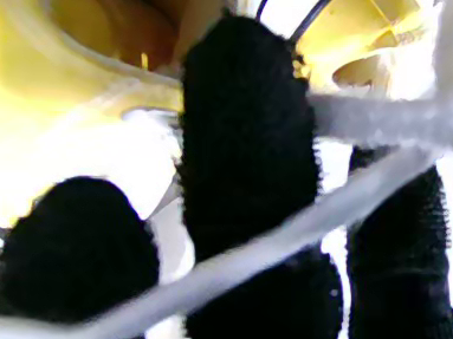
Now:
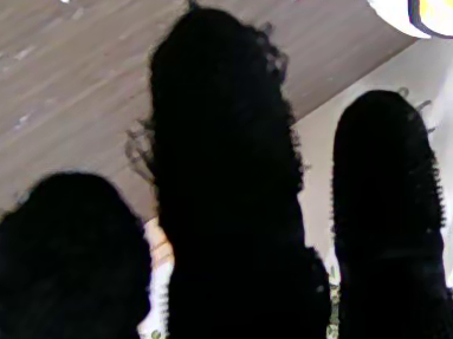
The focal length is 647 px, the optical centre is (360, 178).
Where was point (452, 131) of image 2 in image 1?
hidden
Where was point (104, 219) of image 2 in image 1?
on the gripper
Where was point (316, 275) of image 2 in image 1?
on the gripper
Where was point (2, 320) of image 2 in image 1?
on the gripper
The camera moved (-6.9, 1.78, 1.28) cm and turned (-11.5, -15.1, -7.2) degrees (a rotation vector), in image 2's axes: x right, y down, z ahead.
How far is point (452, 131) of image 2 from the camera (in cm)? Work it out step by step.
Same point in image 1: hidden, so can't triangulate
Estimated depth: about 50.2 cm
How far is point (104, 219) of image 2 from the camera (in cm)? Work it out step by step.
Same point in image 1: it moves with the camera, so can't triangulate
Estimated depth: about 8.4 cm
